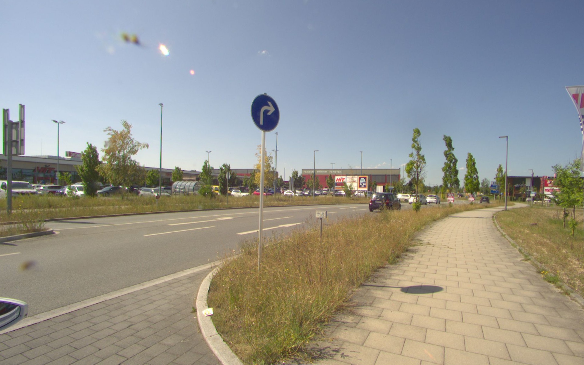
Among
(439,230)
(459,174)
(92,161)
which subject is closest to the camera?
(439,230)

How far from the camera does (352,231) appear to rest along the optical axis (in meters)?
9.23

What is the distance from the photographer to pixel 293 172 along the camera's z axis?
5301cm

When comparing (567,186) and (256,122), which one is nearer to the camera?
(256,122)

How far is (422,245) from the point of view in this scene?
826 cm

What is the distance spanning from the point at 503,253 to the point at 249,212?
46.6 feet

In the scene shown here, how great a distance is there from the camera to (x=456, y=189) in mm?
29335

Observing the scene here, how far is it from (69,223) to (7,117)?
6.32m

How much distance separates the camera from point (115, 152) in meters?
23.3

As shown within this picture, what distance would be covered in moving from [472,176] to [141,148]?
124 ft

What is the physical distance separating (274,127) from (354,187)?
172 ft

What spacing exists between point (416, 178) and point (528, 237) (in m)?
10.4

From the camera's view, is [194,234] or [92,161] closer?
[194,234]

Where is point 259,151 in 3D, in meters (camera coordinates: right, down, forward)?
(-4.34, -4.57, 39.37)

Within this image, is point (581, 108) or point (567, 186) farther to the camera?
point (567, 186)

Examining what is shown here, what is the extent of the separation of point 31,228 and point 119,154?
1627 cm

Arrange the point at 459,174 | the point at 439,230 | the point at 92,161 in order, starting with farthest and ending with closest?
the point at 459,174 > the point at 92,161 > the point at 439,230

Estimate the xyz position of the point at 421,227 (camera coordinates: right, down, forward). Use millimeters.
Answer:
(5180, 1526, 11966)

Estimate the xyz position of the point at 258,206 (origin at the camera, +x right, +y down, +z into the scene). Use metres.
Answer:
(-3.01, 1.52, 26.12)

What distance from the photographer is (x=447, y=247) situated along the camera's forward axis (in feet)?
27.0

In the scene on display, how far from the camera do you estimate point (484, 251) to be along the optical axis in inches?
296

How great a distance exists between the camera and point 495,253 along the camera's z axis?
7302 mm

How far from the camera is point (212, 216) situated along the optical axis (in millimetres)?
15853
